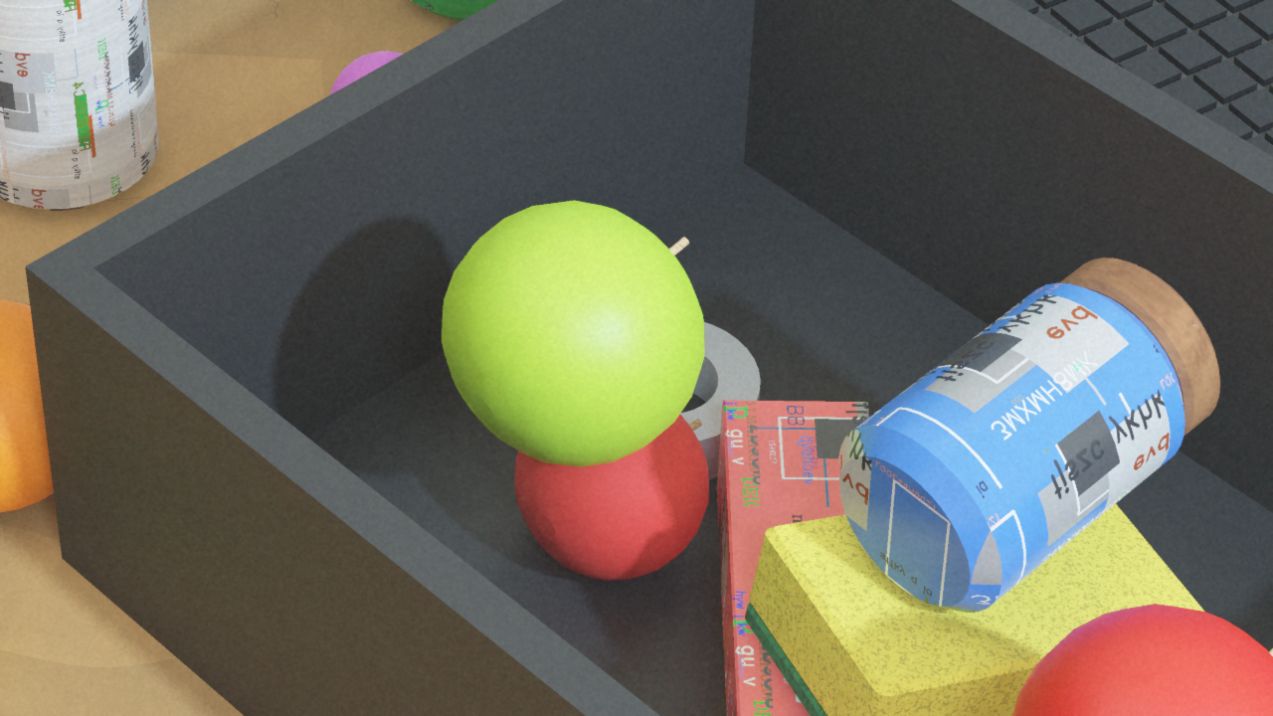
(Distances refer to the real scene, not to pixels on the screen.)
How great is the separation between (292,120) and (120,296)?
8.9cm

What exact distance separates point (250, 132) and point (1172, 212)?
33.9 cm

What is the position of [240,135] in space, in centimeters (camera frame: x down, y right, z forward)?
(-7.8, -13.9, 118.3)

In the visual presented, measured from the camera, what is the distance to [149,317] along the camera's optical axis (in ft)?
3.08

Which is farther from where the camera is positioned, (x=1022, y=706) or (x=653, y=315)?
(x=653, y=315)

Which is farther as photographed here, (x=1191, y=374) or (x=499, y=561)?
(x=499, y=561)

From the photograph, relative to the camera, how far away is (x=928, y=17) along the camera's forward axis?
106.6 cm

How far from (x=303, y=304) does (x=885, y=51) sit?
208 millimetres

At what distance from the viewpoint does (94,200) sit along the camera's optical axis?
1144mm

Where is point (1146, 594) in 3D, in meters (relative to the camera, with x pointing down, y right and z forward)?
(0.066, 0.143, 0.950)

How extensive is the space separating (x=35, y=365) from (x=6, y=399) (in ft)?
0.05

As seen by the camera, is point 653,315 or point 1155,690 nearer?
point 1155,690

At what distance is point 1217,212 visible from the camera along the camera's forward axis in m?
1.01

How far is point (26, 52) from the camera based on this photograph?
1.10 meters

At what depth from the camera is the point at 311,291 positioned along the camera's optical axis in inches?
40.64

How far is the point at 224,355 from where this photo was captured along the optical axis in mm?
1017

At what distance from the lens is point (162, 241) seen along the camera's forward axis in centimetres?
96.8
